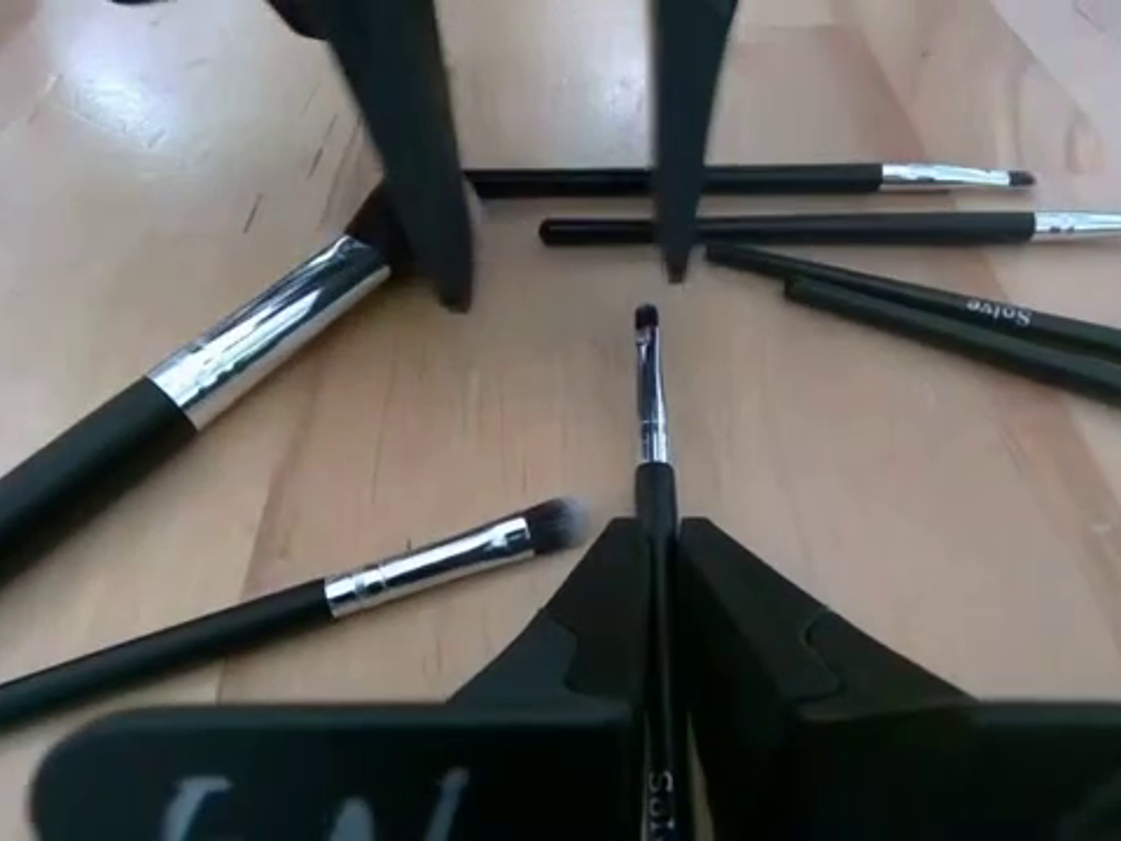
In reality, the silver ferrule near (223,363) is 1.2 cm wide.
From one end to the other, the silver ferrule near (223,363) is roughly 4.4 cm.
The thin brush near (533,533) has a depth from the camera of 11.4 cm.
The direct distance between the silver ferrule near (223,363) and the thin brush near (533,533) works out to 6.3 cm.
